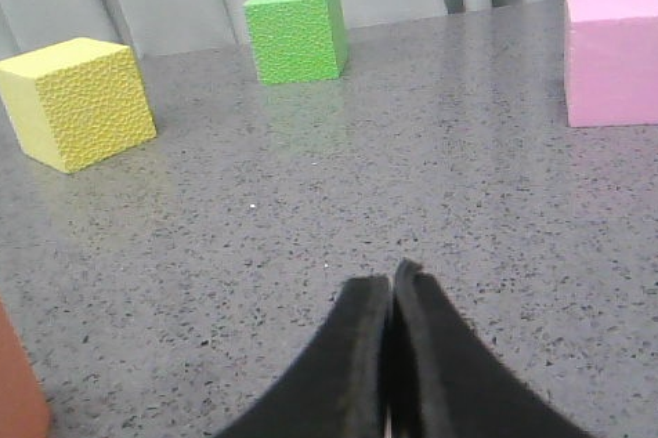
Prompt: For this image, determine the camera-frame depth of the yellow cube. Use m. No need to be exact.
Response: Somewhere near 0.39 meters.

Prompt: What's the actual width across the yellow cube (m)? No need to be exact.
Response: That'd be about 0.08 meters.

